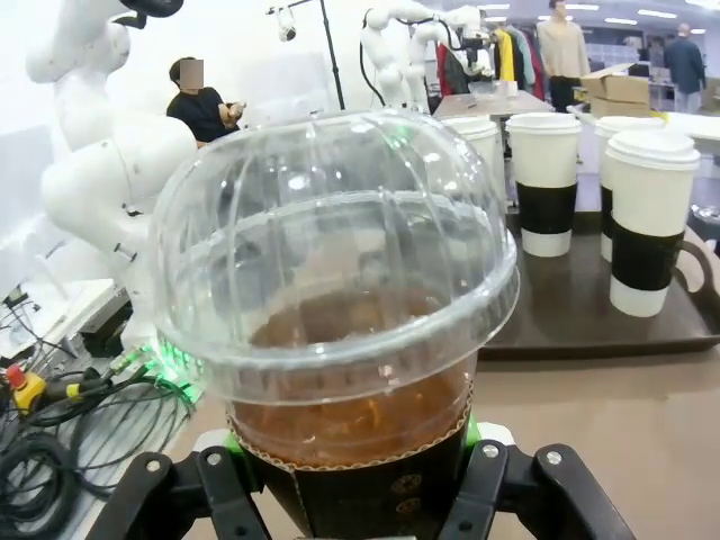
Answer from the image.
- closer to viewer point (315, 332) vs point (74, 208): Point (315, 332)
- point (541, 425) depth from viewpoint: 0.269 meters
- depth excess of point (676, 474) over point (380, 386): 0.119 meters
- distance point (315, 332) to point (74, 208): 0.528 meters
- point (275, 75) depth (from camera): 1.971 meters
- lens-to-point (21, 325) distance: 0.719 meters
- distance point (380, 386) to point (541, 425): 0.250 meters
